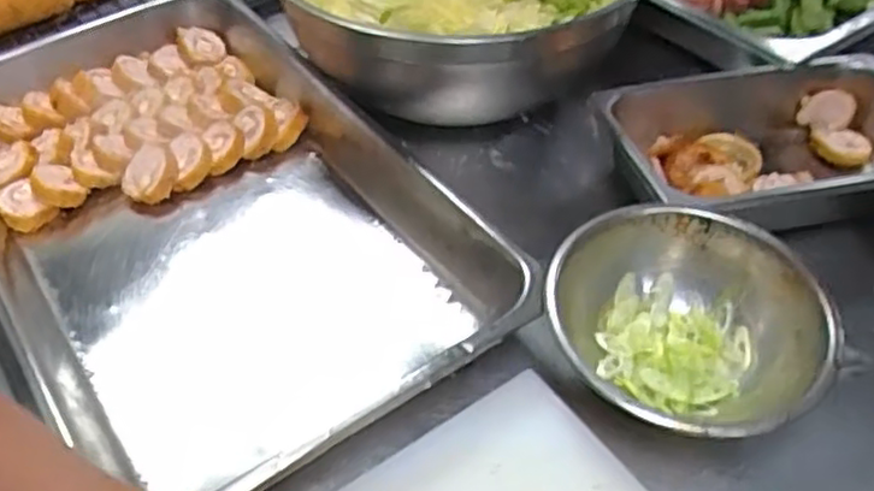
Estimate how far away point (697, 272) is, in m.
0.50
